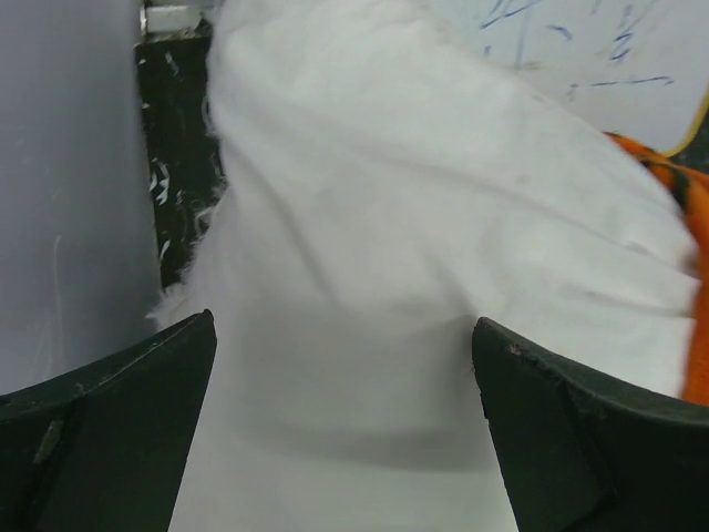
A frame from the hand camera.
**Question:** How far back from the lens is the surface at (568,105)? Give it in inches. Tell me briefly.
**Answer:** Looking through the camera, the surface at (568,105) is about 13.1 in away.

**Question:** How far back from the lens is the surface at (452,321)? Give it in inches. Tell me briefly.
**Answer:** Looking through the camera, the surface at (452,321) is about 5.8 in away.

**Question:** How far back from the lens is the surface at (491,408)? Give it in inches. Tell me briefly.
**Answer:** Looking through the camera, the surface at (491,408) is about 5.1 in away.

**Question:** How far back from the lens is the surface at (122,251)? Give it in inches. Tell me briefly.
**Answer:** Looking through the camera, the surface at (122,251) is about 14.0 in away.

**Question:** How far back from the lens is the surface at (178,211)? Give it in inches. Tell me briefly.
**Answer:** Looking through the camera, the surface at (178,211) is about 14.9 in away.

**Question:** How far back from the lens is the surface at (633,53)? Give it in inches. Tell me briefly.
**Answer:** Looking through the camera, the surface at (633,53) is about 12.3 in away.

